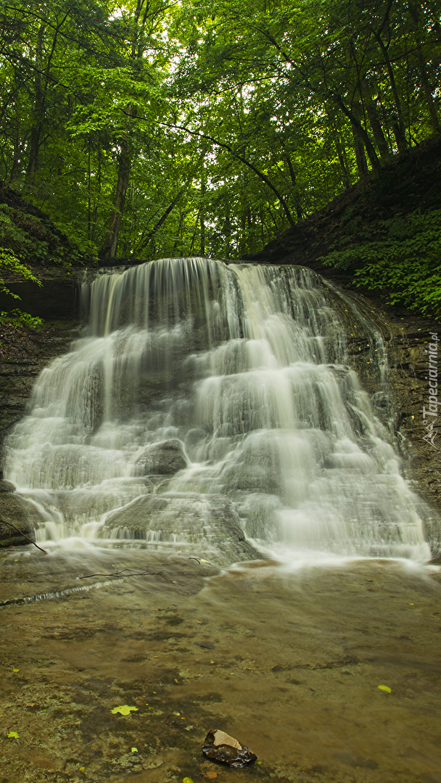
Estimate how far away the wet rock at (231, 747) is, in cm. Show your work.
Opposite edges: (206, 735), (255, 761)
True span ≈ 21.9 cm
Span in pixels = √((255 - 206)² + (761 - 735)²) = 55 px
Focal length ≈ 420 px
Depth = focal length · true span / span in pixels = 420 · 21.9 / 55 = 167.2 cm
